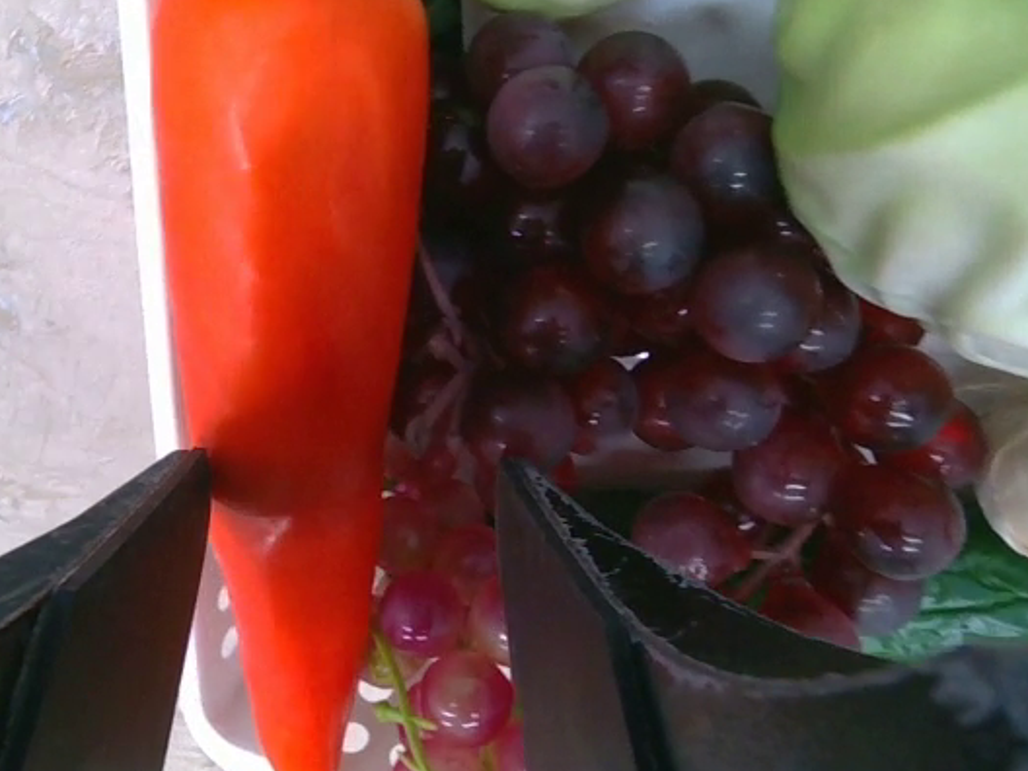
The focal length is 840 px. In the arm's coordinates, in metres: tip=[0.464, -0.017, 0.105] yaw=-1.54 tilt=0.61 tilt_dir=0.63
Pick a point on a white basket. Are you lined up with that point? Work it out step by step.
White basket: at (707, 12)
Going straight down, the gripper lands at: (353, 467)
Gap right in the image ~ 0.046 m
Gap up in the image ~ 0.077 m
Image right, in the arm's axes = (cos(yaw), sin(yaw)) = (cos(-1.54), sin(-1.54)) = (0.031, -1.000)
Image up, in the arm's axes = (-sin(yaw), cos(yaw)) = (1.000, 0.031)
Move = gap right * image right + gap up * image up = 0.046 * (0.031, -1.000) + 0.077 * (1.000, 0.031) = (0.078, -0.044) m
Target = tip + move = (0.464, -0.017) + (0.078, -0.044) = (0.542, -0.061) m
Length of the move = sqrt(0.078**2 + (-0.044)**2) = 0.090 m
Lined up (within 0.02 m)? 0.090 >= 0.02, so no
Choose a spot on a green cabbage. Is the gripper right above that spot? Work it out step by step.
Green cabbage: at (993, 115)
Going straight down, the gripper lands at: (353, 467)
Gap right in the image ~ 0.083 m
Gap up in the image ~ 0.064 m
Image right, in the arm's axes = (cos(yaw), sin(yaw)) = (cos(-1.54), sin(-1.54)) = (0.031, -1.000)
Image up, in the arm's axes = (-sin(yaw), cos(yaw)) = (1.000, 0.031)
Move = gap right * image right + gap up * image up = 0.083 * (0.031, -1.000) + 0.064 * (1.000, 0.031) = (0.067, -0.081) m
Target = tip + move = (0.464, -0.017) + (0.067, -0.081) = (0.531, -0.098) m
Length of the move = sqrt(0.067**2 + (-0.081)**2) = 0.105 m
Lined up (within 0.02 m)? 0.105 >= 0.02, so no
